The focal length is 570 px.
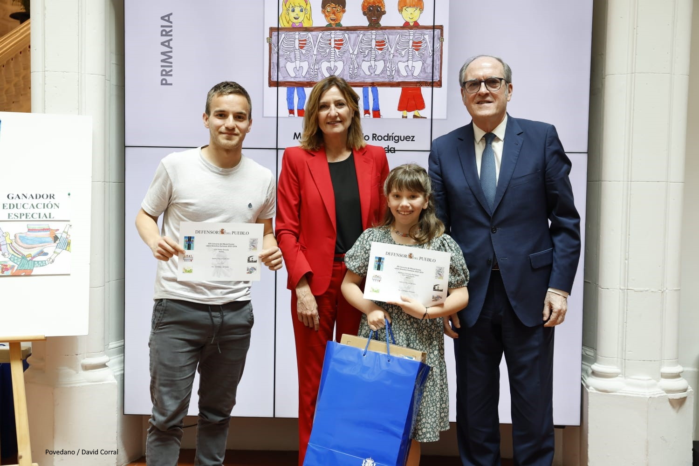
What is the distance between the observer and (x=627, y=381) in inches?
132

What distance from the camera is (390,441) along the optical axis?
2.31 meters

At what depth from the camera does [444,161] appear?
2.66 meters

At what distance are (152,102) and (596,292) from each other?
2.98 m

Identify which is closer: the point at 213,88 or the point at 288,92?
the point at 213,88

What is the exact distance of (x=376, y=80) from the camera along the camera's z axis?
3.54m

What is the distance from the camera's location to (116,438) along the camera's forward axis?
11.6 feet

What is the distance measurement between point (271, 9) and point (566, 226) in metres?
2.22

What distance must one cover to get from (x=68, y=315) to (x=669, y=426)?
3.41 meters

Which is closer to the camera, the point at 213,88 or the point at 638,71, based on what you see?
the point at 213,88

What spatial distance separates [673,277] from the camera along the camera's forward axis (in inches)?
131

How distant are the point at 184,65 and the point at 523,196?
7.46 feet

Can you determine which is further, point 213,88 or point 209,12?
point 209,12

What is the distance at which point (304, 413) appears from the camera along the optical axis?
283cm

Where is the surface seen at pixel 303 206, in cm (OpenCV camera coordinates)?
(-22, -13, 274)

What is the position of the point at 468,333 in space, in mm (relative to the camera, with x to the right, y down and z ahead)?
(546, 463, 2627)

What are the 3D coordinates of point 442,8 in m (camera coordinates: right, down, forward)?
(0.57, -1.37, 3.49)

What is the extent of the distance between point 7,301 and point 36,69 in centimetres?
143

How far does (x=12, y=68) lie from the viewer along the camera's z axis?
639 cm

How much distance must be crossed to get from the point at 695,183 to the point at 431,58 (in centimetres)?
204

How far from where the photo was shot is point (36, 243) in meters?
2.97
